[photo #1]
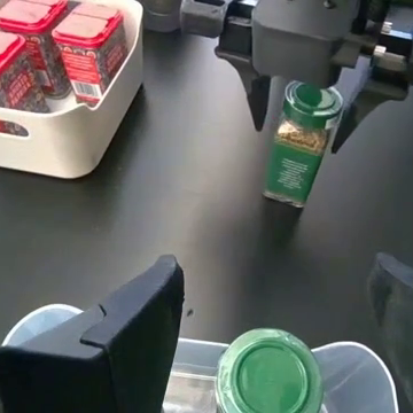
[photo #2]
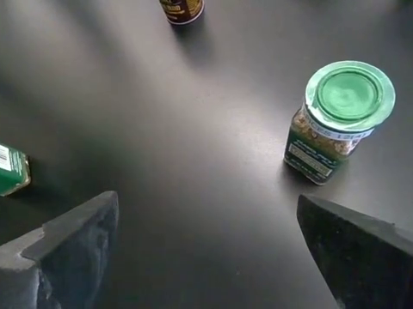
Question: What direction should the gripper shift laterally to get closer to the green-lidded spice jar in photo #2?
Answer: right

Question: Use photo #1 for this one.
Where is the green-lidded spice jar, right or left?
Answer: right

